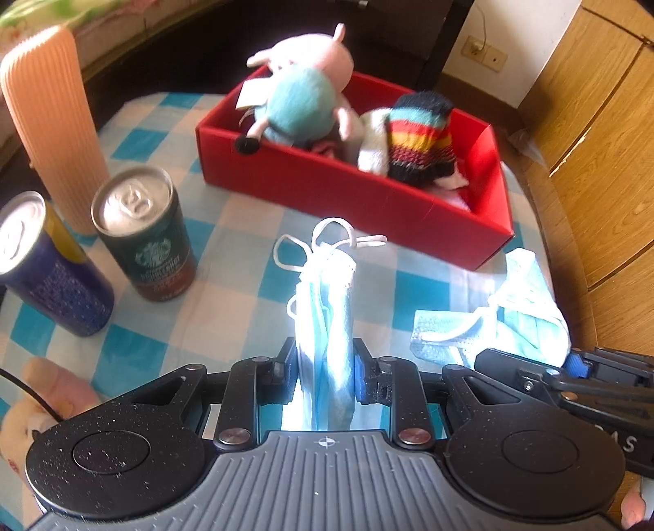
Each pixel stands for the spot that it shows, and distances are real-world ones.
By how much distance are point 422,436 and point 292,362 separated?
67 millimetres

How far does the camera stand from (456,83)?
916 mm

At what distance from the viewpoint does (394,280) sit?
0.262 m

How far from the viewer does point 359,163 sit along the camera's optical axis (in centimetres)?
25.0

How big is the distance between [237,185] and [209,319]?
4.95 inches

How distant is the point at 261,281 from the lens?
24.0 cm

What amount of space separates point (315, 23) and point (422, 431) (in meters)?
0.799

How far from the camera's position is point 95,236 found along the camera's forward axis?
0.731 feet

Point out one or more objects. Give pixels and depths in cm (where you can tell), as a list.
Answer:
- dark green can (143,233): 14.4 cm
- small plush toy (37,409)
- tablecloth (229,253): 24.5 cm
- blue can (45,266)

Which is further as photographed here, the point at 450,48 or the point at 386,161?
the point at 450,48

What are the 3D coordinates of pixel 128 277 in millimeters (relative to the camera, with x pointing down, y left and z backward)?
(1, 133, -176)

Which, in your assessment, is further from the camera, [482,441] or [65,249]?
[65,249]

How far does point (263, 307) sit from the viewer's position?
0.231 meters

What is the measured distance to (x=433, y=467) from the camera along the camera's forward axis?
5.0cm

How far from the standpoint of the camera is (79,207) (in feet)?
0.604

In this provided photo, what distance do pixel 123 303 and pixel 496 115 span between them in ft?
4.364

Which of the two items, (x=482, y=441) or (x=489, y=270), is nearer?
(x=482, y=441)

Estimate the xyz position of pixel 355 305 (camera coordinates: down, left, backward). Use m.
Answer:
(0.024, -0.024, -0.245)
